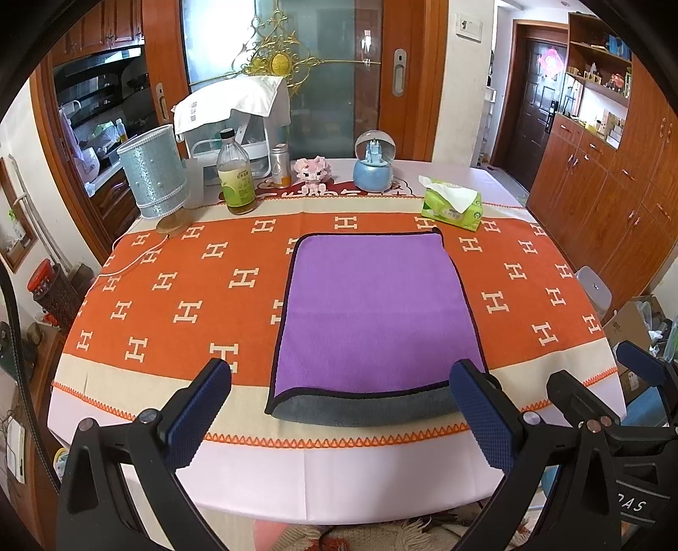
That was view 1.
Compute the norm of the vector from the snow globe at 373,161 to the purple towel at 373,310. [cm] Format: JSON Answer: {"estimate_cm": 39.2}
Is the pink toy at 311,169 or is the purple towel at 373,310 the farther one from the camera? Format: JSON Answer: {"estimate": "pink toy"}
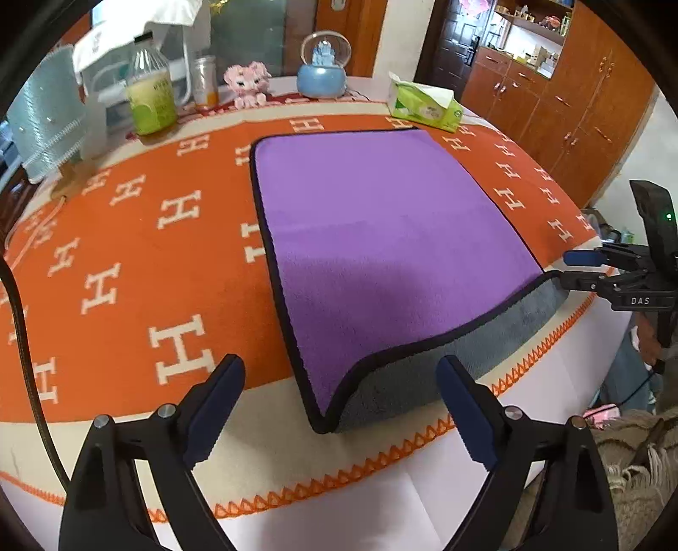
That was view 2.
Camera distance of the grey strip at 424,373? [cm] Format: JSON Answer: {"estimate_cm": 15.5}
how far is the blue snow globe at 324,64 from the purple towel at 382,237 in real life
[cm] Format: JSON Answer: {"estimate_cm": 42.5}
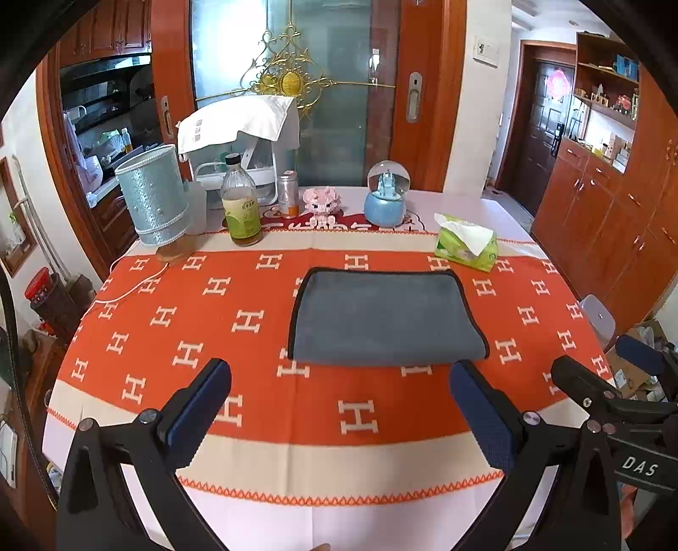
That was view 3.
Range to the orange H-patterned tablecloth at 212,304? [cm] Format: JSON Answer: {"estimate_cm": 43.1}
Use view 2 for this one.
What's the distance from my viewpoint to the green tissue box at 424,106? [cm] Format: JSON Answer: {"estimate_cm": 37.2}
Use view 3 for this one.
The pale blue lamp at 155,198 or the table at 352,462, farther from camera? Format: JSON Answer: {"estimate": "pale blue lamp"}
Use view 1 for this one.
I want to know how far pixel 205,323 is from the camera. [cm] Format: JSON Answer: {"estimate_cm": 37.6}
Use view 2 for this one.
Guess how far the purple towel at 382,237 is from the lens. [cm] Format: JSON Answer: {"estimate_cm": 22.9}
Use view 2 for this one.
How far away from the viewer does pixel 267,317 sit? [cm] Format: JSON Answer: {"estimate_cm": 18.2}
